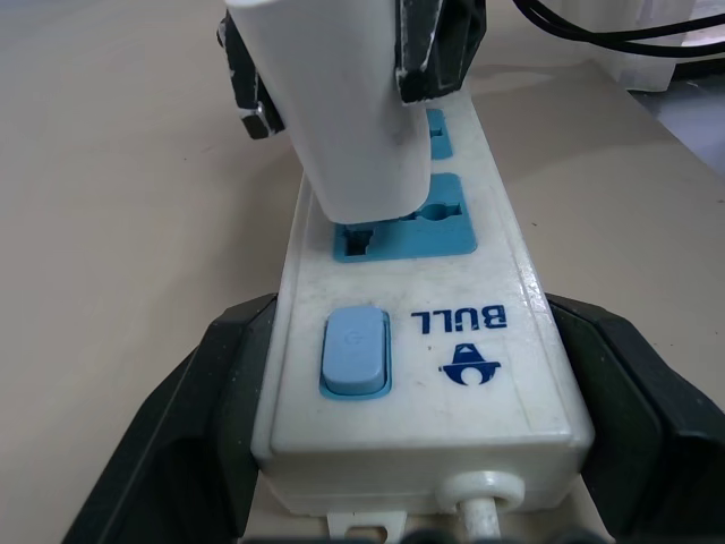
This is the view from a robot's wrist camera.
1. What's the depth of the spot at pixel (x=332, y=60) in this frame? (Unit: cm) Answer in JSON.
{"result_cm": 6.5}
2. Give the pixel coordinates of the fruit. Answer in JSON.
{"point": null}
3. Less than 4 cm from the camera: is that where the charger is? Answer in JSON.
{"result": false}
4. From where this photo was taken, how far away is the spot at pixel (x=168, y=436)? (Unit: cm) Answer in JSON.
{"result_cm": 6.2}
5. Estimate, in the real 3D scene, the distance from the spot at pixel (x=265, y=345) to the blue socket near (x=448, y=221). (Unit: cm) Answer in JSON.
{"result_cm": 5.2}
6. Where in the image do you see the blue switch, and how far from the camera (in cm)? Answer in JSON.
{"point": [354, 355], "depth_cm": 8.1}
